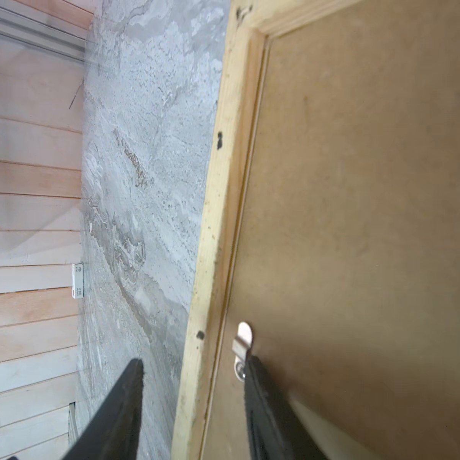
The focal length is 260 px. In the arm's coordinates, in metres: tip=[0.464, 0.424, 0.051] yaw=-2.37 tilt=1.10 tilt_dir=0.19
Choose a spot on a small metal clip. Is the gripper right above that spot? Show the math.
Small metal clip: at (241, 342)
Going straight down, the gripper lands at: (236, 357)
Error right in the image: about 0.003 m
Error up in the image: about 0.006 m
Image right, in the arm's axes = (cos(yaw), sin(yaw)) = (cos(-2.37), sin(-2.37)) = (-0.717, -0.697)
Image up, in the arm's axes = (-sin(yaw), cos(yaw)) = (0.697, -0.717)
Move = error right * image right + error up * image up = 0.003 * (-0.717, -0.697) + 0.006 * (0.697, -0.717) = (0.002, -0.006) m
Target = tip + move = (0.464, 0.424) + (0.002, -0.006) = (0.466, 0.418) m
Length of the move = sqrt(0.002^2 + (-0.006)^2) = 0.006 m
Lined up (within 0.02 m)? 0.006 < 0.02, so yes
